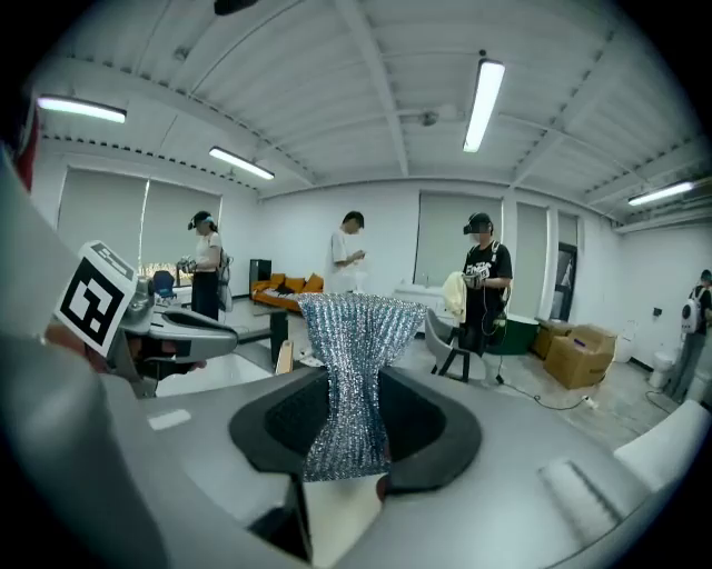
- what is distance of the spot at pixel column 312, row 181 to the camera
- 3.0 meters
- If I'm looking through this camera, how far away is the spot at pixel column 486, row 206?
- 2.3 meters
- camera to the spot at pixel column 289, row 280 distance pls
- 3.5 meters
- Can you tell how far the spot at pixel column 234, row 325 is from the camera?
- 2.2 meters
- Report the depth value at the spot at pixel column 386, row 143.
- 1.9 meters
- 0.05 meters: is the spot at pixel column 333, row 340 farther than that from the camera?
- yes
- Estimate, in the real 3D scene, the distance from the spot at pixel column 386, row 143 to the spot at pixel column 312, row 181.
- 1.7 meters
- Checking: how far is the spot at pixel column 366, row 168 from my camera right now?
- 2.7 meters
